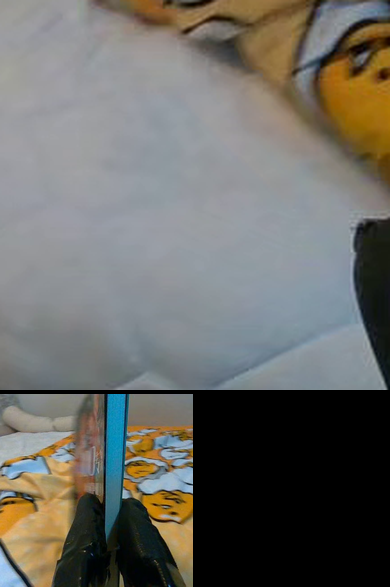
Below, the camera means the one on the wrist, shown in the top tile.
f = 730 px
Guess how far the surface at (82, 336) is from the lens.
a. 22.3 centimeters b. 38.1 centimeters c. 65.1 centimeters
b
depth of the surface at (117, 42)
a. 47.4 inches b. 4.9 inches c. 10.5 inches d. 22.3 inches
d
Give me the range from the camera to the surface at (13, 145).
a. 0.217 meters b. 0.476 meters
b
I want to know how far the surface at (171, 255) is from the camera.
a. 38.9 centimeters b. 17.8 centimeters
a
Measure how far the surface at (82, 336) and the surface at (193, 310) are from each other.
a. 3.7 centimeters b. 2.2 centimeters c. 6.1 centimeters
c
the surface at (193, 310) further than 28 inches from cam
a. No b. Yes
a
